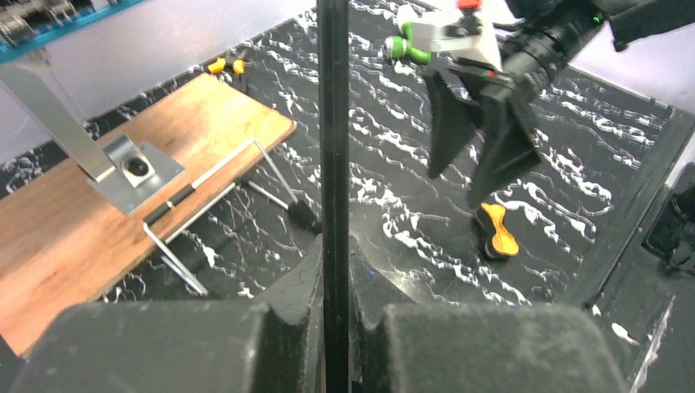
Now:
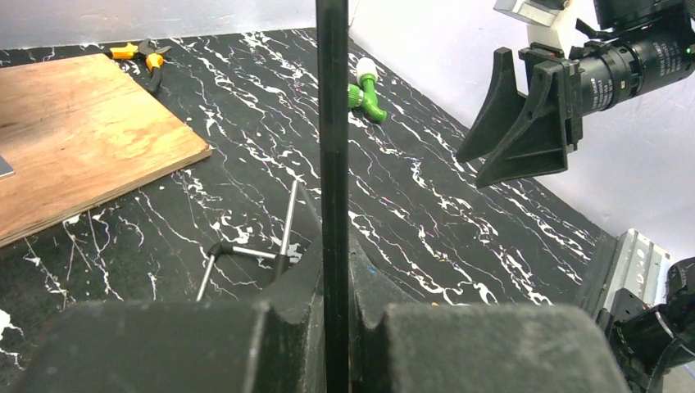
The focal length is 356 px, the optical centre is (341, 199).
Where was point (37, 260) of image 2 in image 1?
[215, 219]
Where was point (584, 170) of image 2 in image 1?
[651, 52]
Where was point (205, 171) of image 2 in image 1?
[295, 141]
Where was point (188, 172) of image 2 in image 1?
[284, 144]
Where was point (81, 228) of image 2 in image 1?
[232, 196]
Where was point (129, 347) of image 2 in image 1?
on the gripper
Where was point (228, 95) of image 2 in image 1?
[297, 77]
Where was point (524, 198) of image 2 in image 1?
[578, 99]
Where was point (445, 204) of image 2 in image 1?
hidden
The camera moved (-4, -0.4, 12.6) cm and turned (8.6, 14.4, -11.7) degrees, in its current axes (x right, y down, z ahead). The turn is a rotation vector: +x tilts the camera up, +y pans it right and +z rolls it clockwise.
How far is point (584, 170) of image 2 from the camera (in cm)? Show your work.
Match in image 1: (651, 52)
Lens distortion: small
With the camera's turn undone = (651, 52) rotated by (-8.6, -14.4, 11.7) degrees = (526, 174)
Shift in x = 526 - 584 = -58 px
Pixels from centre = 526 - 341 = 185 px
Depth = (focal length * move right - pixels from centre * move ahead) / shift = (356 * (-4) - 185 * 12.6) / (-58) = (-1424 - 2331) / (-58) = -3755 / (-58) = 64.7 cm
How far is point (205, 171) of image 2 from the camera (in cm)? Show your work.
Match in image 1: (295, 141)
Lens distortion: small
With the camera's turn undone = (295, 141) rotated by (-8.6, -14.4, 11.7) degrees = (209, 175)
Shift in x = 209 - 205 = 4 px, too small to triangulate
Estimated depth ~ 40.9 cm
